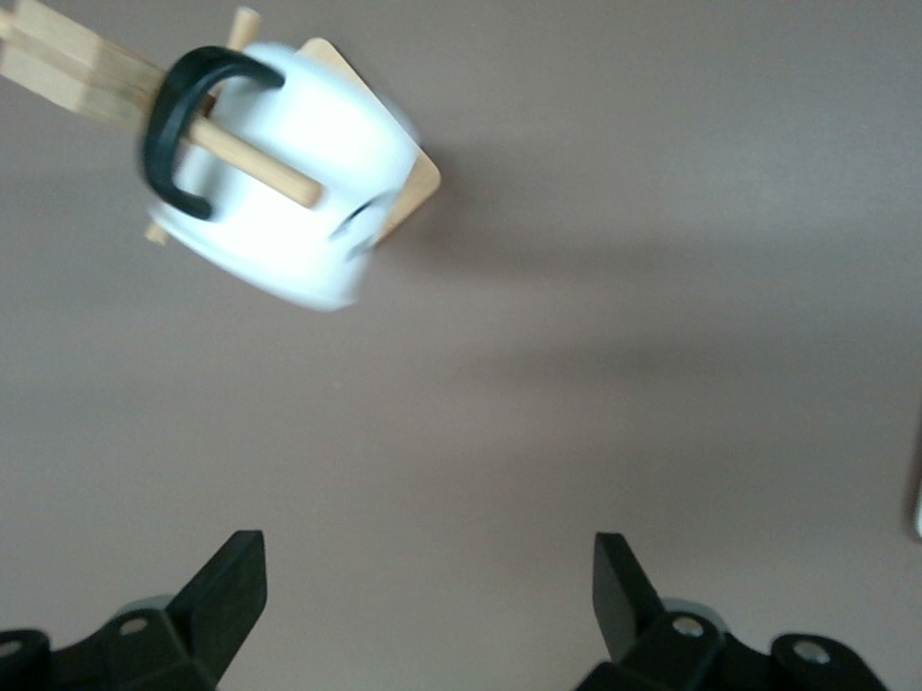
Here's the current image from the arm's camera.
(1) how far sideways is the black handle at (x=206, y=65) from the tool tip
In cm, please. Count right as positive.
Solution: -7.8
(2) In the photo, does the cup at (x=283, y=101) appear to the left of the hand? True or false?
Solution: true
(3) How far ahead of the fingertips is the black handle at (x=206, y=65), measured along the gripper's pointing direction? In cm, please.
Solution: 3.7
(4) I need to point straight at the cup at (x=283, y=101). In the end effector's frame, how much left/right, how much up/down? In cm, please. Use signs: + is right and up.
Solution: [-5.8, 15.2]
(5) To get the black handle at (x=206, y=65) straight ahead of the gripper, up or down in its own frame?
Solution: up
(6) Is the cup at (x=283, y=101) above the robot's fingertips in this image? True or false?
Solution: true
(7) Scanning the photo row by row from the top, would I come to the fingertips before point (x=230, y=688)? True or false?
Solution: true
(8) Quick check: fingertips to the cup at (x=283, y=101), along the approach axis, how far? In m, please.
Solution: 0.057
